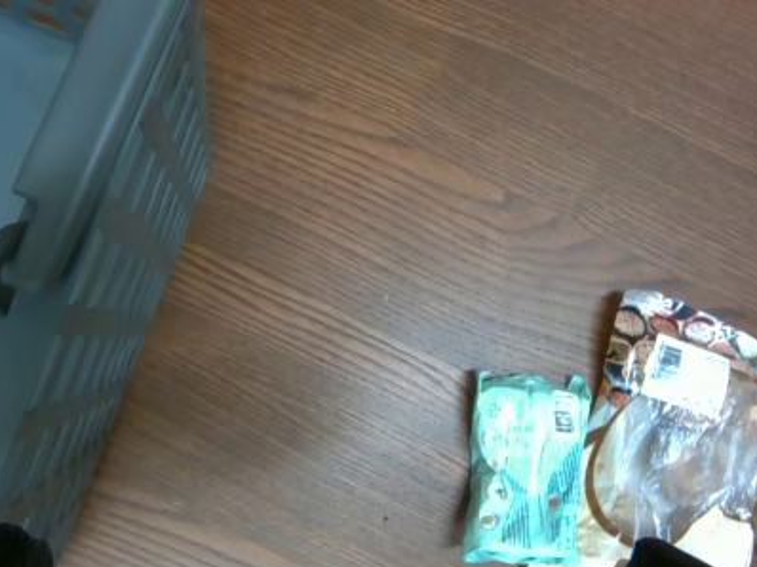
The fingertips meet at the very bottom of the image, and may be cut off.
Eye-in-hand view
Operator: How far is the teal packet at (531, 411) from the end effector fingertips? Roughly is fine. Tell me briefly.
Robot: 13 inches away.
